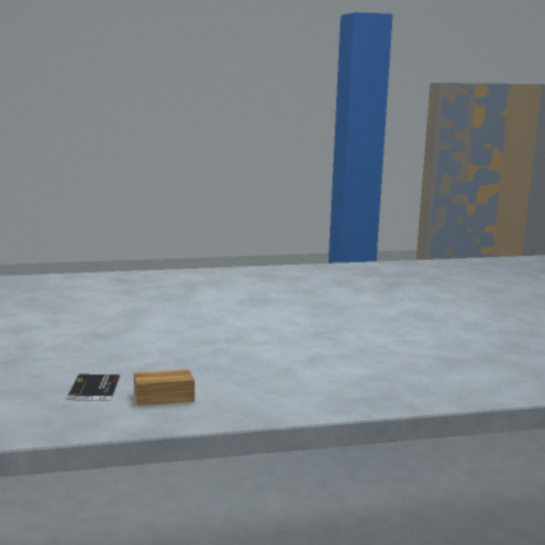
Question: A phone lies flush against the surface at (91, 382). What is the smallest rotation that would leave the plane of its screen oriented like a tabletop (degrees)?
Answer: 0

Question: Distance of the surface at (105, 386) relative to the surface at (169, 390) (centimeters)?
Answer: 9.9

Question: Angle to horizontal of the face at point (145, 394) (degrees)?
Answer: 90

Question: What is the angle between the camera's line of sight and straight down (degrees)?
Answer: 77

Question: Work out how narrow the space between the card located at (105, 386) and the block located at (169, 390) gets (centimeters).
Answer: 2.5

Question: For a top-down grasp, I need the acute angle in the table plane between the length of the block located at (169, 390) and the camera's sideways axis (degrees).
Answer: 16

